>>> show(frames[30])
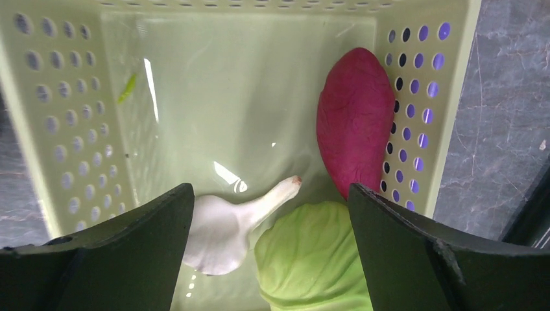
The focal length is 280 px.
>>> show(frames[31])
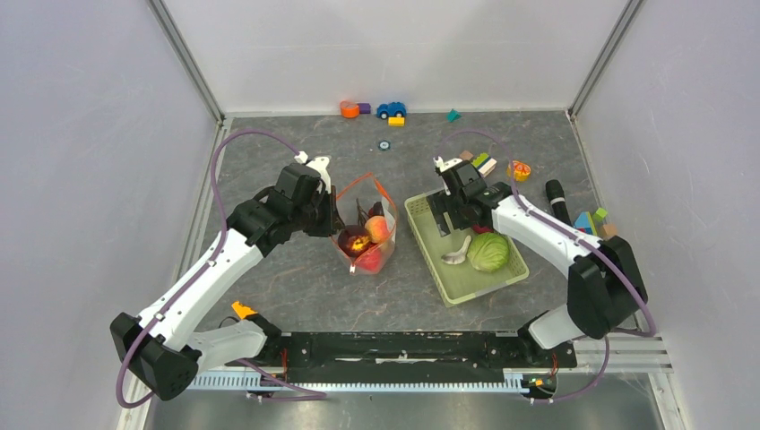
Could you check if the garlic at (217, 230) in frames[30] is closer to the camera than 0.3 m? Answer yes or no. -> yes
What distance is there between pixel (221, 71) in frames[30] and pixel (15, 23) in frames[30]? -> roughly 0.111 m
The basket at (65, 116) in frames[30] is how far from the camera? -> roughly 0.145 m
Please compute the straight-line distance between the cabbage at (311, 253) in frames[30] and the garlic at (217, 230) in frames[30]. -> roughly 0.074 m
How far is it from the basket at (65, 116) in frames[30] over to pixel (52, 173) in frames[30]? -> roughly 0.031 m
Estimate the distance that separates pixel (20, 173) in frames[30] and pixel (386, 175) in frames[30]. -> roughly 0.273 m
